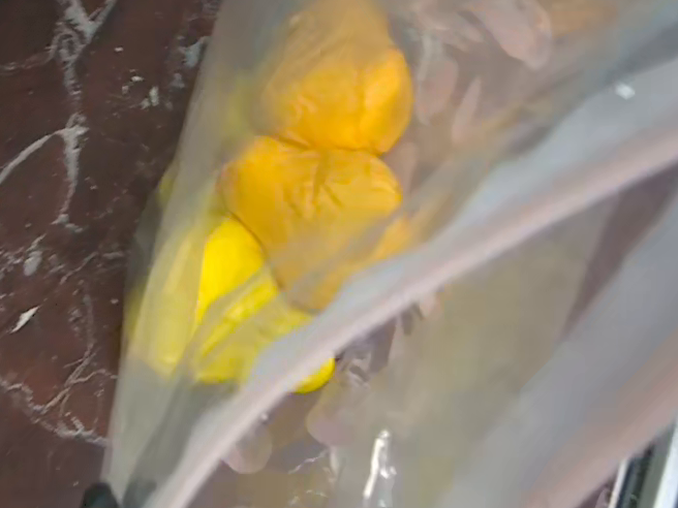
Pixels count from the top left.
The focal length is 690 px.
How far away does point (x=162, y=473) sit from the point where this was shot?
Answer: 93 mm
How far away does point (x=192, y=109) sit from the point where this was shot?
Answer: 396 mm
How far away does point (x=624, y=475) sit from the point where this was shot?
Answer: 455 mm
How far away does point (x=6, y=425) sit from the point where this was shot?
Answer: 329 mm
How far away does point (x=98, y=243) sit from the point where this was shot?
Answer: 366 mm
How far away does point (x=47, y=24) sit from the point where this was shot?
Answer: 382 mm
